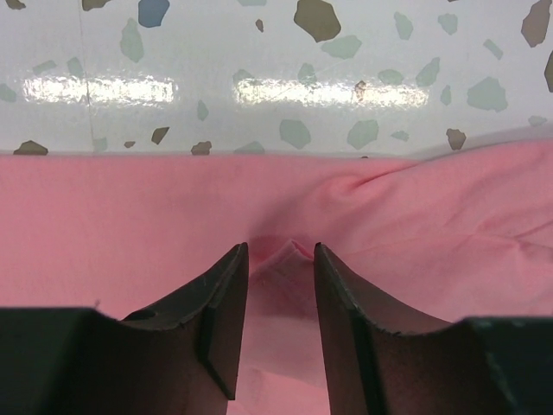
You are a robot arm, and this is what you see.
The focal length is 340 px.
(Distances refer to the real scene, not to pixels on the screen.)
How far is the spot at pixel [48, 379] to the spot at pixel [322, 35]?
Best guess: 155 millimetres.
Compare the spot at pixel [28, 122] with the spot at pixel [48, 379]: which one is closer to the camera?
I'd say the spot at pixel [48, 379].
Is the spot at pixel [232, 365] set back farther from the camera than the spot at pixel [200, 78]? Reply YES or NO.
NO
